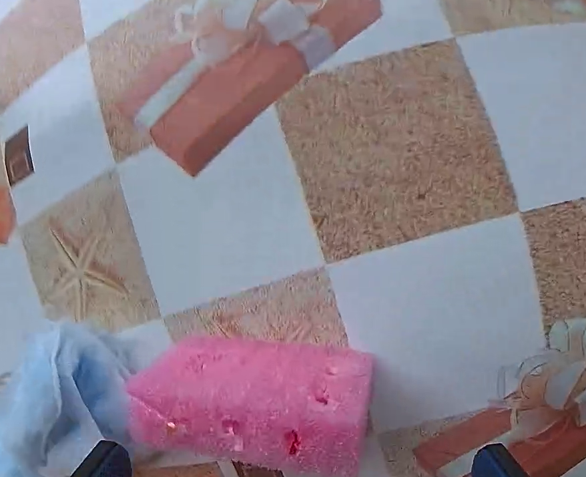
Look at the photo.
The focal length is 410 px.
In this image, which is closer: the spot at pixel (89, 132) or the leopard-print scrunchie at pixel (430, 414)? I don't see any leopard-print scrunchie in this image.
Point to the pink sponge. (255, 405)
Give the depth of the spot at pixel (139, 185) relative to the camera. 15.0 centimeters
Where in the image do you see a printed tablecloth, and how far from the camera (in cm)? (395, 171), 12.9 centimeters
